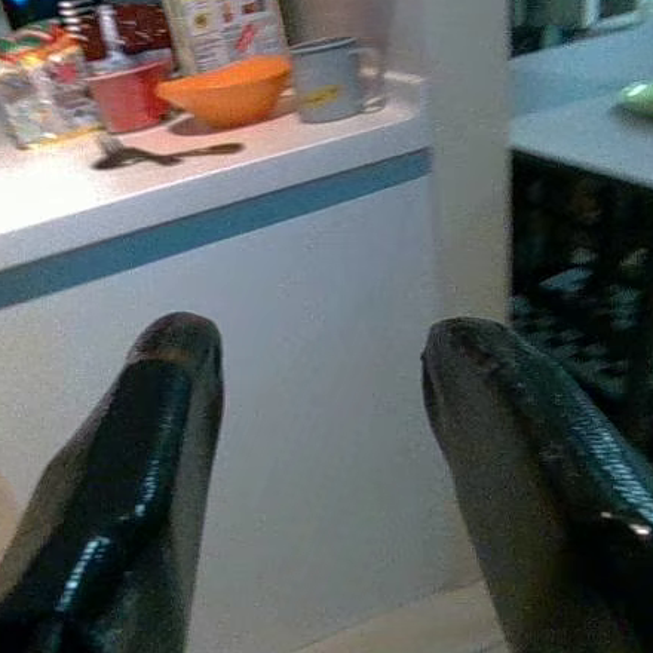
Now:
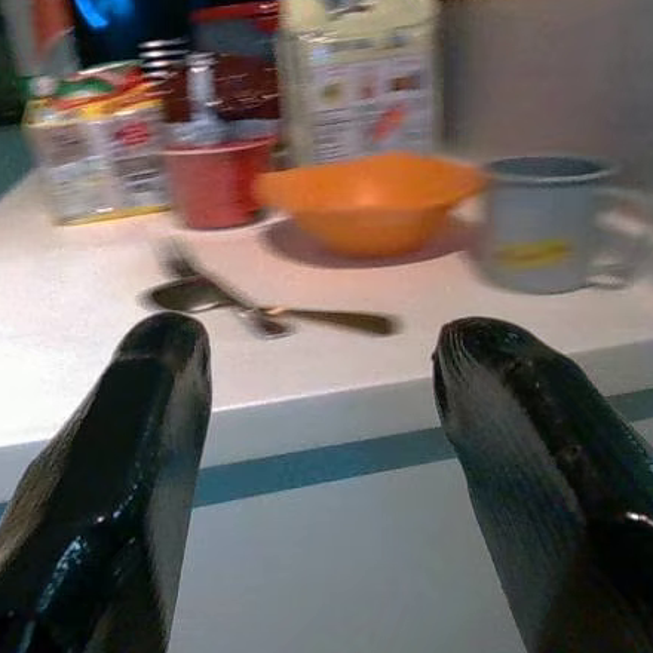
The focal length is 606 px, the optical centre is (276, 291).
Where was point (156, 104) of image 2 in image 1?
[78, 48]
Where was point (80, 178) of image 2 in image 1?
[32, 111]
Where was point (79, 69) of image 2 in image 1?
[12, 29]
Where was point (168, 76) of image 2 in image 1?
[83, 27]
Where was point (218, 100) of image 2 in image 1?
[124, 39]
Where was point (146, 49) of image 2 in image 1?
[62, 8]
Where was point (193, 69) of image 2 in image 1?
[102, 16]
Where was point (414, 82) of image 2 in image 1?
[259, 6]
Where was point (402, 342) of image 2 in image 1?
[247, 153]
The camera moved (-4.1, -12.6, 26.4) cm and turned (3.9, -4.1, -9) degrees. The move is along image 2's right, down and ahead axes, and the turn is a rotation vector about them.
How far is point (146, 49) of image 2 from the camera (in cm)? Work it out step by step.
In image 1: (62, 8)
Lens distortion: small
Corrected for the turn = (62, 8) rotated by (-3.9, 4.1, 9) degrees = (156, 37)
Parallax in y = 37 - 49 = -12 px
Pixels from centre = 37 - 291 = -254 px
Depth = (focal length * move down - pixels from centre * move ahead) / parallax = (606 * (-12.6) - (-254) * 26.4) / (-12) = (-7635.6 - (-6705.6)) / (-12) = -930 / (-12) = 77.5 cm
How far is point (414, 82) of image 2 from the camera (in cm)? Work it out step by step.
In image 1: (259, 6)
Lens distortion: small
Corrected for the turn = (259, 6) rotated by (-3.9, 4.1, 9) degrees = (343, 58)
Parallax in x = 343 - 414 = -71 px
Pixels from centre = 343 - 276 = 67 px
Depth = (focal length * move right - pixels from centre * move ahead) / parallax = (606 * (-4.1) - 67 * 26.4) / (-71) = (-2484.6 - 1768.8) / (-71) = -4253.4 / (-71) = 59.9 cm
